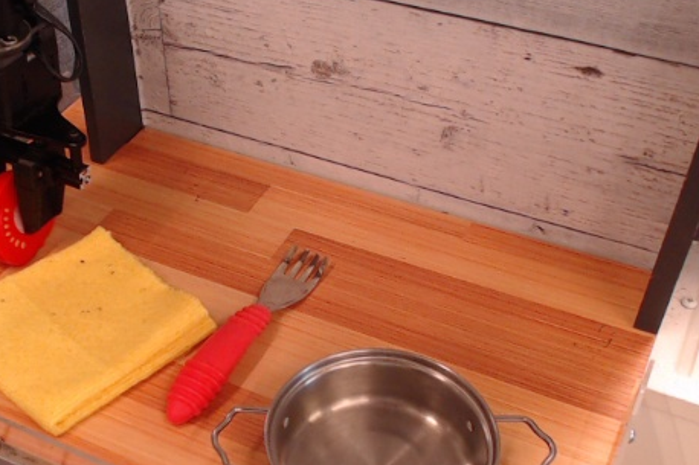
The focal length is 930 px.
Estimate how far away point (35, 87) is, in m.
0.489
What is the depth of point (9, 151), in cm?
50.1
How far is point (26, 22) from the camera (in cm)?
47.7
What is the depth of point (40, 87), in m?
0.492
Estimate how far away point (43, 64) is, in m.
0.488
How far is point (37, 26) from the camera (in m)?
0.474
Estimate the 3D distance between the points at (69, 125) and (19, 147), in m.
0.035
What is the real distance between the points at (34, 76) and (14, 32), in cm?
3.1
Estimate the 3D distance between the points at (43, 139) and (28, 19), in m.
0.063
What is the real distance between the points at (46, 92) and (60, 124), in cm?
2.4
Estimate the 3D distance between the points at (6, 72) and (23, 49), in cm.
1.4
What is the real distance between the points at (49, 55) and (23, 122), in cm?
3.8
